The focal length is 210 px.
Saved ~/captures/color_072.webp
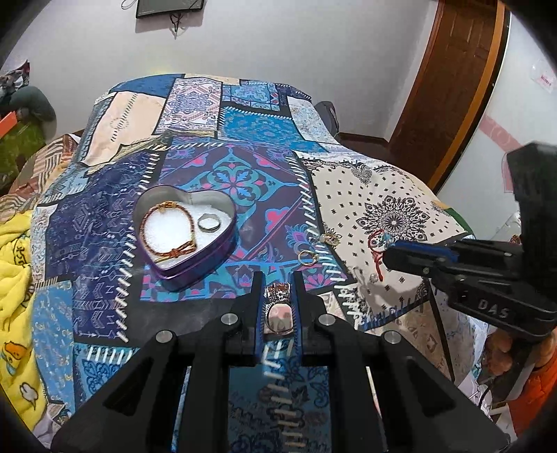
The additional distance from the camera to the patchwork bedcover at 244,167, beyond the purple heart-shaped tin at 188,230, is 8.8 centimeters.
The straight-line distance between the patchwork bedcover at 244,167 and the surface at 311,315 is 22.1 centimeters.
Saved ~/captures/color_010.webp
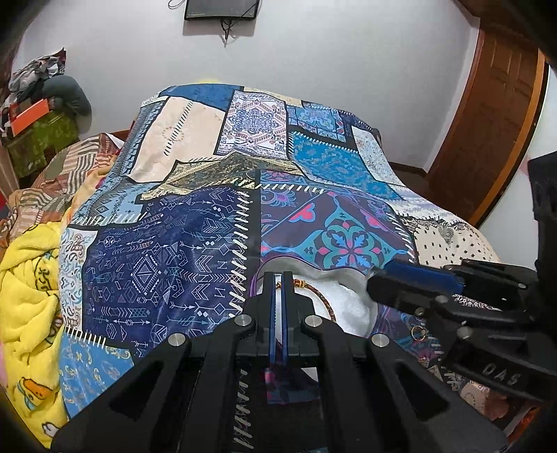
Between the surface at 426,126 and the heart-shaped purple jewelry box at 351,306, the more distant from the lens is the surface at 426,126.
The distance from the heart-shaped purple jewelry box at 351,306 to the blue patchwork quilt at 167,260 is 15.6 centimeters.
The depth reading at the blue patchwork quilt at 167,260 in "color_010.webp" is 16.4 centimeters.
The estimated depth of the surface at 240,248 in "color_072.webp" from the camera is 20.6 centimeters.
